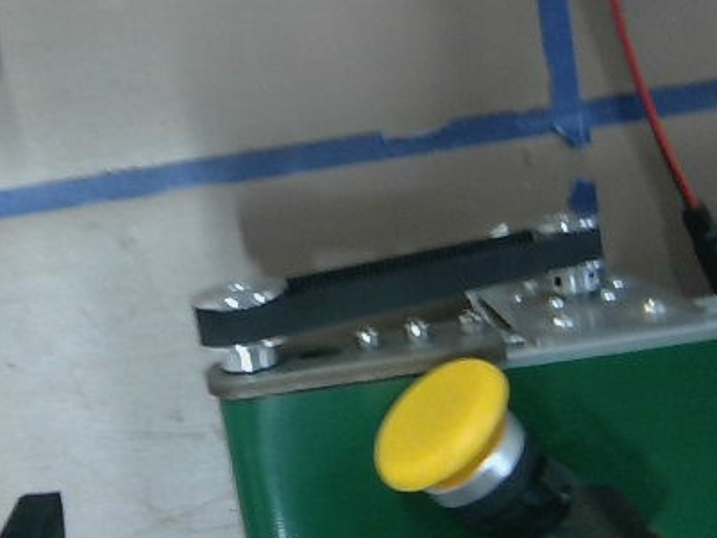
<question>Give me the width of the yellow button seen at (442, 426), please. Report lengths in cm. Just the number.</question>
<answer>2.5</answer>
<question>Longest visible extent of the yellow button seen at (442, 426), in cm? Just the number.</question>
<answer>4.0</answer>
